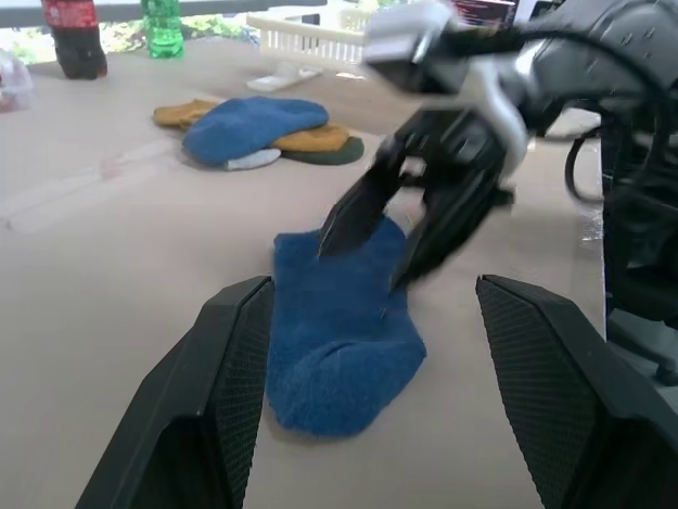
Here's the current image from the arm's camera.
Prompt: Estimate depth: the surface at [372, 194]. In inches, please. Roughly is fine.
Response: About 10 inches.

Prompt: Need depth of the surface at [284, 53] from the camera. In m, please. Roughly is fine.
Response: About 0.53 metres.

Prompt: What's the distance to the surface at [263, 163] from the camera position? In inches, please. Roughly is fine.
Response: About 15 inches.

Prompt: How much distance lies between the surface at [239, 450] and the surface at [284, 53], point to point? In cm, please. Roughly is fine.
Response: About 54 centimetres.

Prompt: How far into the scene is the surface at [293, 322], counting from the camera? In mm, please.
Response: About 222 millimetres.

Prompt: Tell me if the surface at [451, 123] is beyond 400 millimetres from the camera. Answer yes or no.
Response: No.

